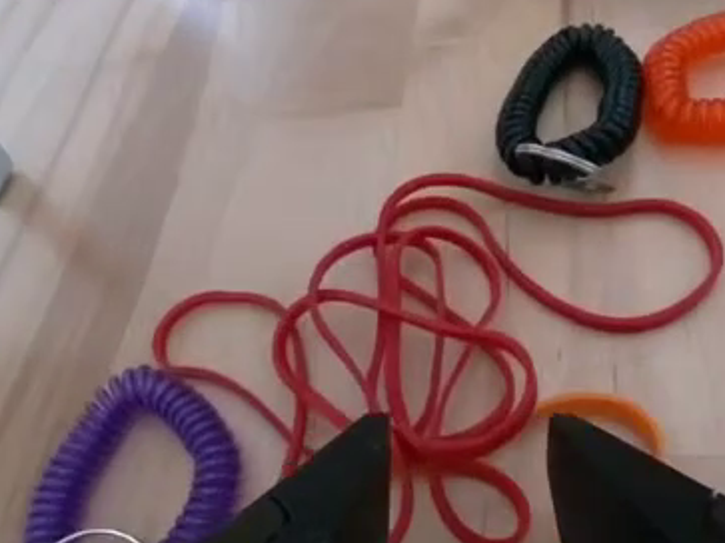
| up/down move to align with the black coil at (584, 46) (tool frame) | 0.069 m up |
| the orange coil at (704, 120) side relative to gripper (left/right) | right |
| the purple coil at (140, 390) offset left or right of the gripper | 0.073 m to the left |
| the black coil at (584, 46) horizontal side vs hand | right |
